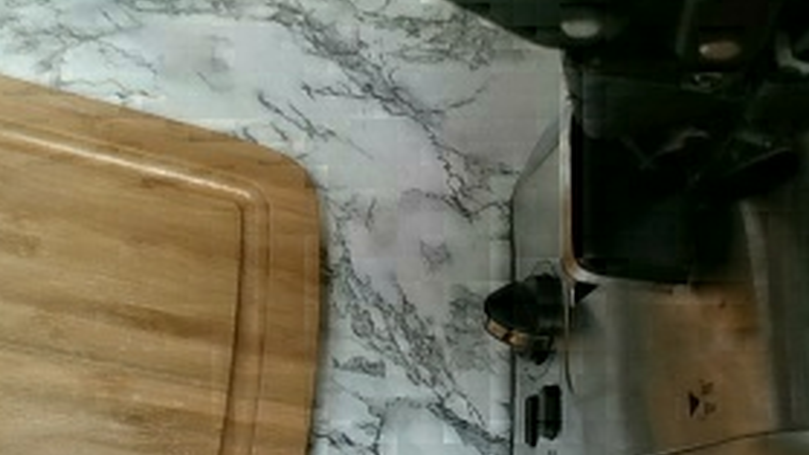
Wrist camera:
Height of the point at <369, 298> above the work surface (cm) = 0.0
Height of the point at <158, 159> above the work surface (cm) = 1.9
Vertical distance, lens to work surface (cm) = 30.8
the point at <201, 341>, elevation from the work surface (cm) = 1.9
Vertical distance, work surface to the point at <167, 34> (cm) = 0.0
